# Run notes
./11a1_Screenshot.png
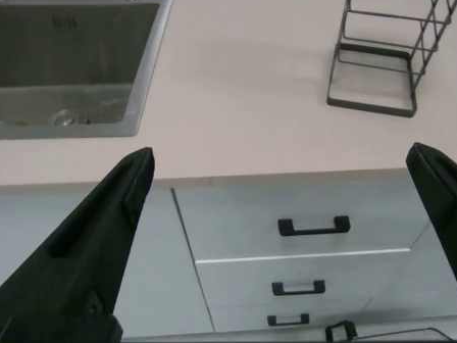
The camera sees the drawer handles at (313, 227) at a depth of 45.5 centimetres.
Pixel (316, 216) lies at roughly 43.7 centimetres from the camera.
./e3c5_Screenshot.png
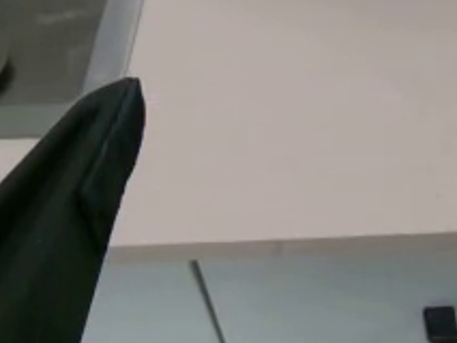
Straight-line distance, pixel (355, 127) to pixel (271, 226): 7.3 centimetres.
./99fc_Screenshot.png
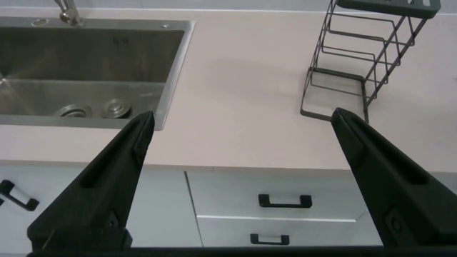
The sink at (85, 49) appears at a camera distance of 65.8 centimetres.
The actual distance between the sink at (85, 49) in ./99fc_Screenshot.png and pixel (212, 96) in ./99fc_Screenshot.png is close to 46.5 centimetres.
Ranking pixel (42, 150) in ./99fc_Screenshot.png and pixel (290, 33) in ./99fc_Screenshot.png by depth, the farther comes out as pixel (290, 33) in ./99fc_Screenshot.png.
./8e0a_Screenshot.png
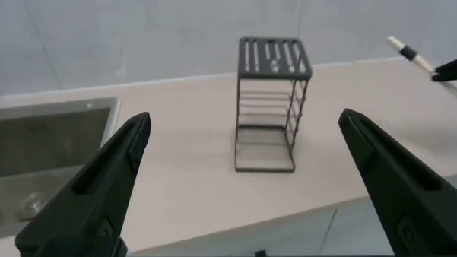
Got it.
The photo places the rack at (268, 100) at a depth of 71.2 centimetres.
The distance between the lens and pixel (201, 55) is 80.9 centimetres.
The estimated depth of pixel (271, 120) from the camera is 61.8 centimetres.
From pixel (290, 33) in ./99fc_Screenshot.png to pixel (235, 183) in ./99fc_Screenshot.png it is 44.8 centimetres.
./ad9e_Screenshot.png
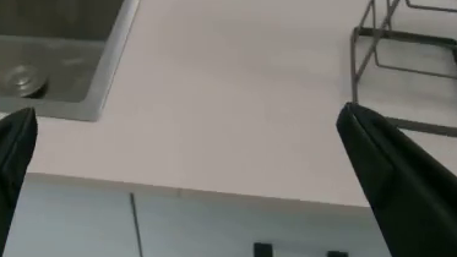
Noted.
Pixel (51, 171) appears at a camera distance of 32.7 centimetres.
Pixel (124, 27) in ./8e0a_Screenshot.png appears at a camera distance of 70.1 centimetres.
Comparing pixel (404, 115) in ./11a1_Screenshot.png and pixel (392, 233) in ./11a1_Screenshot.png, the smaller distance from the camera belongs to pixel (404, 115) in ./11a1_Screenshot.png.
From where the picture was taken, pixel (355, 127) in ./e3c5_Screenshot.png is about 36.0 centimetres away.
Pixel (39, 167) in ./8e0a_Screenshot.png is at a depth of 66.6 centimetres.
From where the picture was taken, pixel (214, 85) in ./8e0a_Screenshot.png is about 79.5 centimetres away.
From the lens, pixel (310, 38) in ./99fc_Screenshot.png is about 60.8 centimetres away.
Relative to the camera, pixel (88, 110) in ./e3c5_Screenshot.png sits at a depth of 11.9 centimetres.
